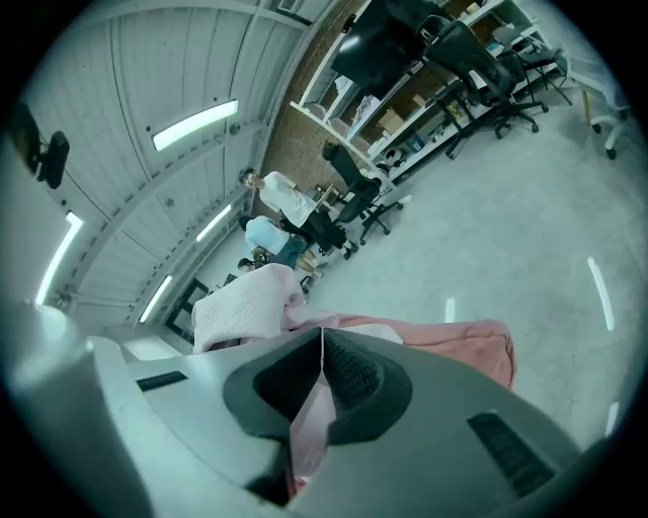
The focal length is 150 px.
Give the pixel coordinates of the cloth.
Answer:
(248, 310)

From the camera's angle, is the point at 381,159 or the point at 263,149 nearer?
the point at 381,159

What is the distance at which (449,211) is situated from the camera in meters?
0.990

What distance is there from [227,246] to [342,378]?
486.1 cm

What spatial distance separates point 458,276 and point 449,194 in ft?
2.723

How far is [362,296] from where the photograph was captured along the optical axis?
4.407 ft

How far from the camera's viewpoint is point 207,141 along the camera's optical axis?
177.9 cm

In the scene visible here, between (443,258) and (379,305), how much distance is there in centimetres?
57.2

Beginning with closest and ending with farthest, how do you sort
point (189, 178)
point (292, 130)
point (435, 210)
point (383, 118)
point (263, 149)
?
point (435, 210)
point (383, 118)
point (189, 178)
point (292, 130)
point (263, 149)

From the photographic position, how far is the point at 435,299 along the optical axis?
0.747m

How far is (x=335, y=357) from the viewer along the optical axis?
0.299ft

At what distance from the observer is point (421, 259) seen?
1012 mm

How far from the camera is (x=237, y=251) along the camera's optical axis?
13.212 ft

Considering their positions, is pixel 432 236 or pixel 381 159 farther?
pixel 381 159

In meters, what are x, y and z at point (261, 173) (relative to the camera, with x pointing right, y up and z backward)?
(-1.737, 2.303, -3.767)

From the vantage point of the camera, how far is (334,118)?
78.39 inches

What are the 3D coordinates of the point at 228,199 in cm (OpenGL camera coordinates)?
(-262.8, 155.5, -365.1)

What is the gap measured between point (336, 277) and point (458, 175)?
5.889ft
